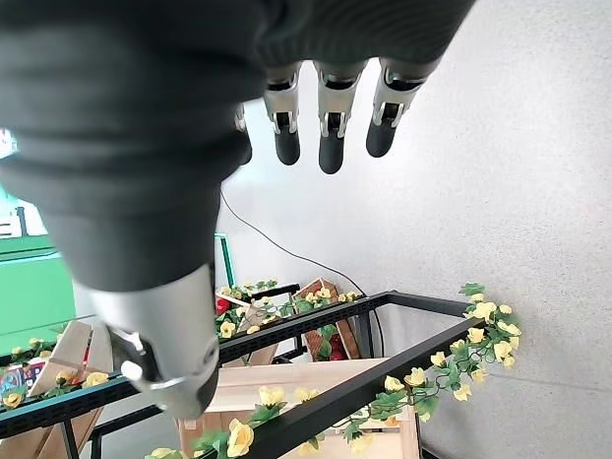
**What distance separates point (325, 131) from point (407, 392)? Answer in centimetres.**
Roughly 41.1 cm in a straight line.

**How much further from the camera does point (407, 392) appear to be than point (325, 131)? Answer in centimetres.**
Roughly 26.5 cm.

**So how far away from us is point (285, 155) in this picture? Answer in centimetres.**
Depth: 19.3 cm.

**Distance from point (417, 263) to point (456, 270)? Answer in centimetres.**
~10.7 cm

